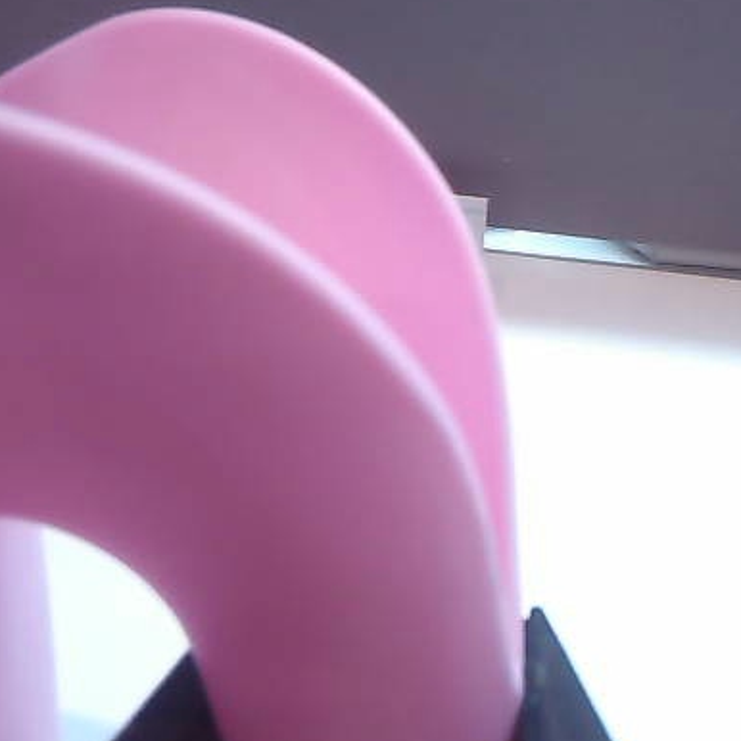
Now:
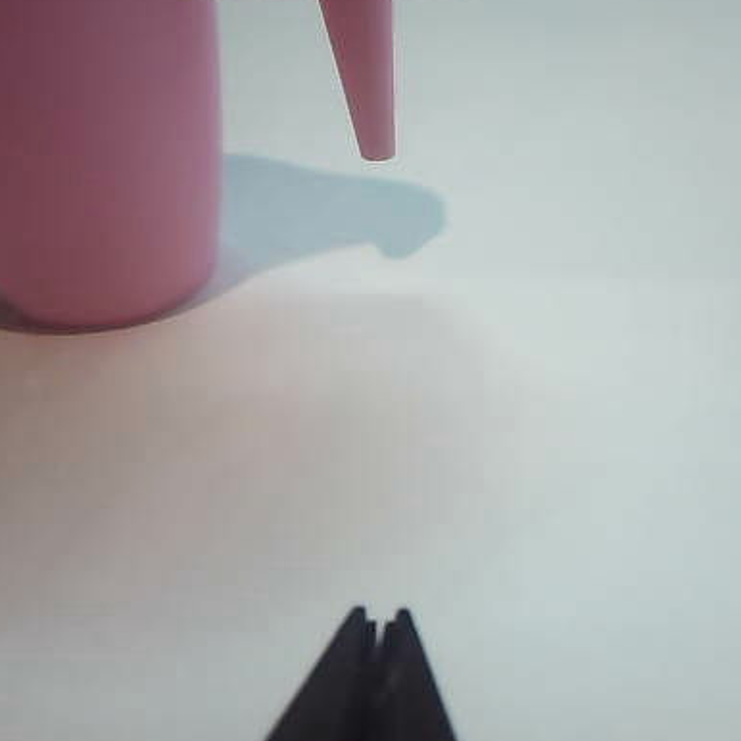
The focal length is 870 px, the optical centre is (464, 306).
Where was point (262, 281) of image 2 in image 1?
out of view
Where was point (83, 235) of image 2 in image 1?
out of view
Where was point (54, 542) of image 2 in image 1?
out of view
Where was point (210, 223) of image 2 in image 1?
out of view
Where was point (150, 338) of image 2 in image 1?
out of view
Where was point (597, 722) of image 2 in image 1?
out of view
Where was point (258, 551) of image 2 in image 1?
out of view
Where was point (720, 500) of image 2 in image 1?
out of view
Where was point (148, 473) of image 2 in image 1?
out of view
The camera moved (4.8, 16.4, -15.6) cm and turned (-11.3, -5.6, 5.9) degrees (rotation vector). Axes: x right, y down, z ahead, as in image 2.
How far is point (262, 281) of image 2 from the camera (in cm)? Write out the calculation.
Same point in image 1: out of view, so can't triangulate
Depth: about 35.3 cm
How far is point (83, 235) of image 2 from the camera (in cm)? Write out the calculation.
Same point in image 1: out of view, so can't triangulate
Depth: about 30.2 cm
